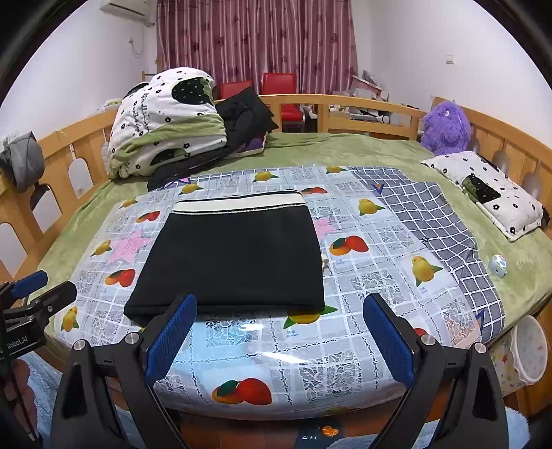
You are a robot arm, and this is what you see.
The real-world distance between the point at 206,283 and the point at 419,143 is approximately 1501 millimetres.
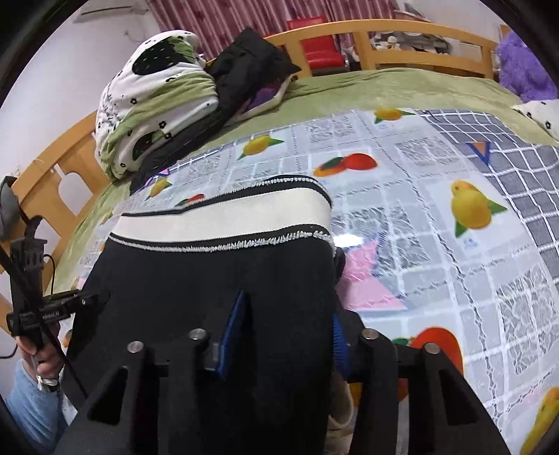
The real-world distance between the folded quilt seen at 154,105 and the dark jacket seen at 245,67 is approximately 281 millimetres.
